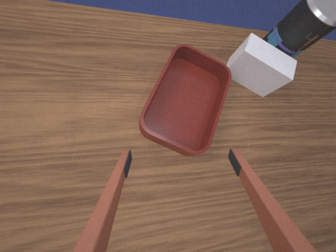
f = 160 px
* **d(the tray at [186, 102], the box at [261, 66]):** 5.2 inches
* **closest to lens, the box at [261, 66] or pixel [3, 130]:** pixel [3, 130]
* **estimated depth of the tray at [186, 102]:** 10.7 inches
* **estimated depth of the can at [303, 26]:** 9.4 inches
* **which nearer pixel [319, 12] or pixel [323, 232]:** pixel [319, 12]
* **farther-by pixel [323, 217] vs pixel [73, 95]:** 1.5 inches
